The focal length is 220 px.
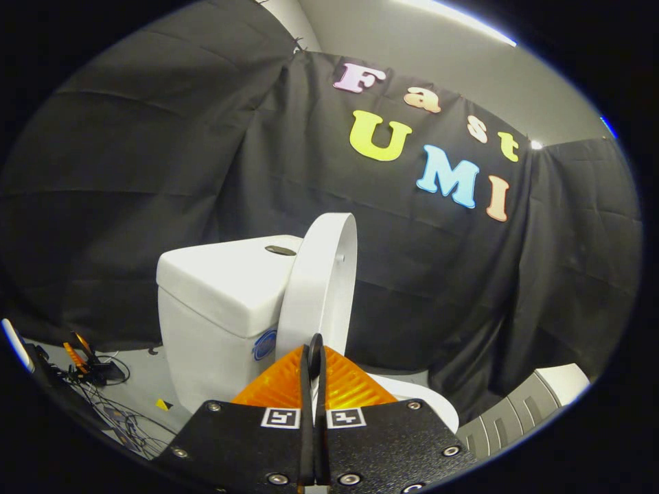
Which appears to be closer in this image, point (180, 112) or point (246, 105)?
point (180, 112)

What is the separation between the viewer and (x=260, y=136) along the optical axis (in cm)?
98.1

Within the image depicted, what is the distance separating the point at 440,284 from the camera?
111.2 cm

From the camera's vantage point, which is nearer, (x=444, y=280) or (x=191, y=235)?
(x=191, y=235)

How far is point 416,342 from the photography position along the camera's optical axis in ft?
3.861

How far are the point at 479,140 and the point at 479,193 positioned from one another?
1.413ft

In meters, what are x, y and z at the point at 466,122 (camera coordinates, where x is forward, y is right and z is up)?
(0.990, 0.908, 0.932)

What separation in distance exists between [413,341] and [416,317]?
20.4 cm

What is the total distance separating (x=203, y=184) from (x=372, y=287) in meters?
1.030

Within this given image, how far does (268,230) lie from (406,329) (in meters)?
1.002

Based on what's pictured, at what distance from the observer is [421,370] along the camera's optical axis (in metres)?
1.245

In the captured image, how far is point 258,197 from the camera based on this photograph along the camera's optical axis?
101.6cm

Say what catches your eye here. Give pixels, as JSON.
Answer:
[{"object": "cistern", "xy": [223, 302]}]

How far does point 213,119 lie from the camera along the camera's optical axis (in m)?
0.726

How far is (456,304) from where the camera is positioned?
1122mm

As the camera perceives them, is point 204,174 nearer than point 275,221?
Yes

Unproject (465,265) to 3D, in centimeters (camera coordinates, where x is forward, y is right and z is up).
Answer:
(108.4, 77.4, -11.4)

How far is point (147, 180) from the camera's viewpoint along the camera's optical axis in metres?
0.572
